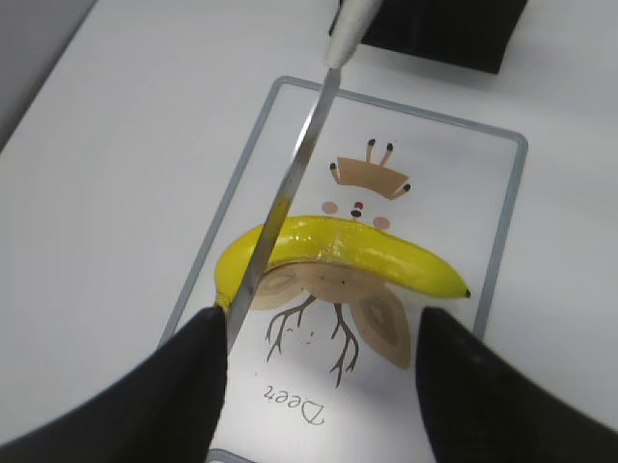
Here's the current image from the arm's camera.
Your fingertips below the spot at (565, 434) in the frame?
no
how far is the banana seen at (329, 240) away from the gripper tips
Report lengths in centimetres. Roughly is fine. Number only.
22
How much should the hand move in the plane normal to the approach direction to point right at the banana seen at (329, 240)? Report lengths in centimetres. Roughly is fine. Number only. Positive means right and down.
[1, 6]
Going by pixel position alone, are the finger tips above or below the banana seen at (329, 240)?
below
